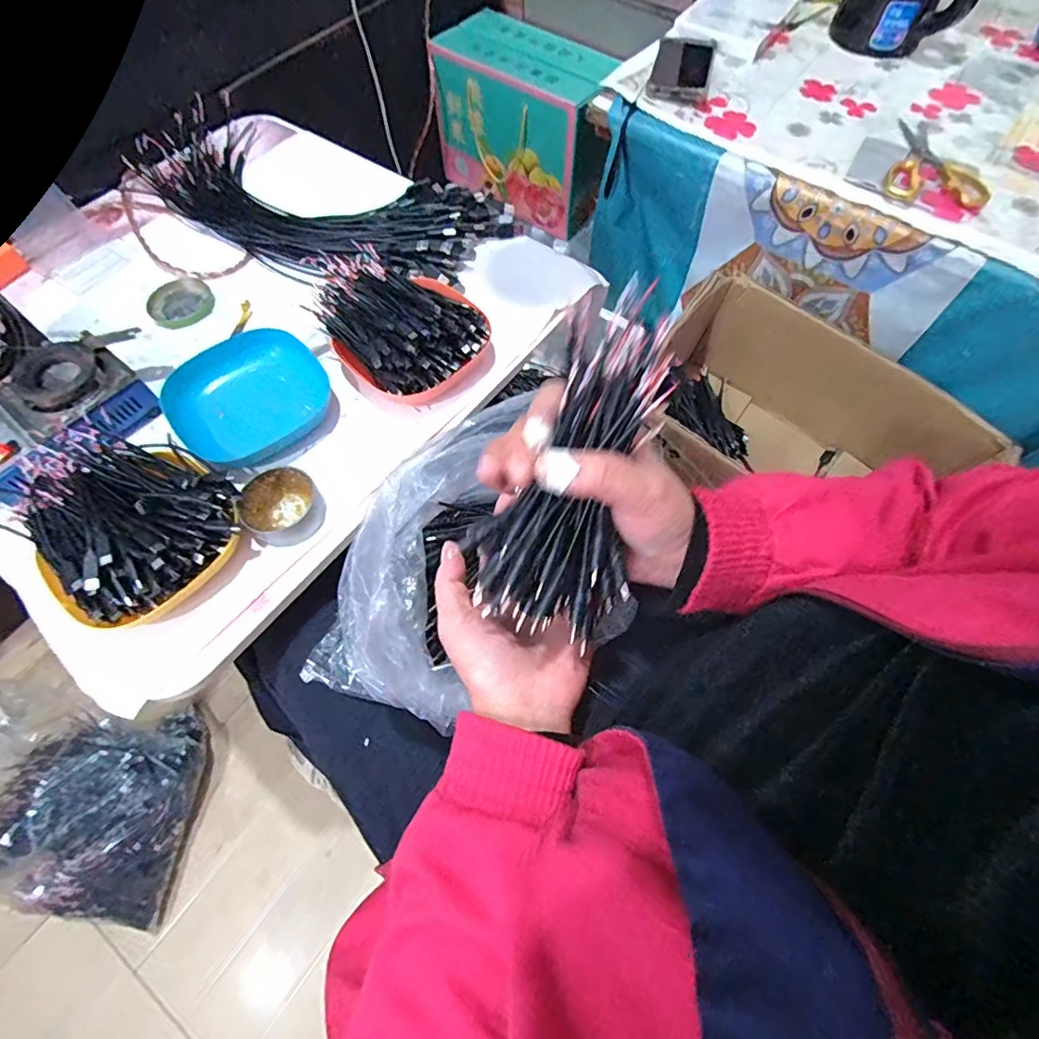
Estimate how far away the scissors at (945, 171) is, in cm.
64.6
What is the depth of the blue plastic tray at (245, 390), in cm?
50.8
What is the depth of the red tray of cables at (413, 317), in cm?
51.7
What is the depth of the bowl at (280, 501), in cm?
45.2
